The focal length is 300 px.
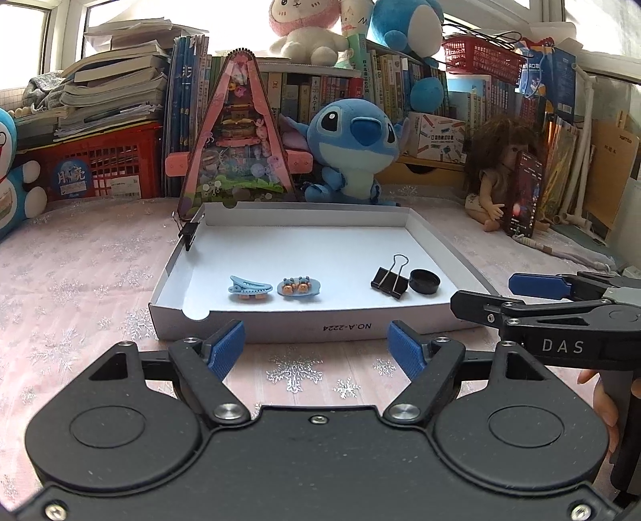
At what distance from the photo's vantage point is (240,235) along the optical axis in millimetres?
370

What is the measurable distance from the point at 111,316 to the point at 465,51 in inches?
31.58

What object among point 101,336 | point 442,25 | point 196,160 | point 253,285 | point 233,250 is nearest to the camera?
point 101,336

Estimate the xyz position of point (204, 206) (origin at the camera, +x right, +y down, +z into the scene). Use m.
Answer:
(-0.154, -0.062, 0.379)

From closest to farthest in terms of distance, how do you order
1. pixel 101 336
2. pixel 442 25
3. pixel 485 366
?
pixel 485 366, pixel 101 336, pixel 442 25

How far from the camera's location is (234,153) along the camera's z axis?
1.316ft

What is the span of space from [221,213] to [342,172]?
0.620ft

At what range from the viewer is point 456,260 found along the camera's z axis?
31.5 cm

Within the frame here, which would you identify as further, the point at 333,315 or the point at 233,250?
the point at 233,250

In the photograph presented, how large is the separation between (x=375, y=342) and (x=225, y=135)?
33.7 cm

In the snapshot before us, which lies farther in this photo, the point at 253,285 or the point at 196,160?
the point at 196,160

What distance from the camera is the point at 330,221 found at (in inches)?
16.43

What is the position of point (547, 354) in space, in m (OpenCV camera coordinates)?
(0.099, 0.044, 0.096)

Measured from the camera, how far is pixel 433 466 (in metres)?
0.042

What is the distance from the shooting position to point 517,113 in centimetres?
58.2

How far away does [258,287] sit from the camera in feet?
0.849

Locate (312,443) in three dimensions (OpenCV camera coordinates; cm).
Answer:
(-0.1, 3.7, 5.0)

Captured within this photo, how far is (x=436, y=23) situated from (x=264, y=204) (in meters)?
0.579

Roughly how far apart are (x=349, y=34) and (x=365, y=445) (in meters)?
0.661

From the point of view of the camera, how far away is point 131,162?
1.391 feet

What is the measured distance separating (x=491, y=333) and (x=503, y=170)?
403 millimetres

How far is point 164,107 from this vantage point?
0.421m

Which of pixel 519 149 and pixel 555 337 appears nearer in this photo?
pixel 555 337
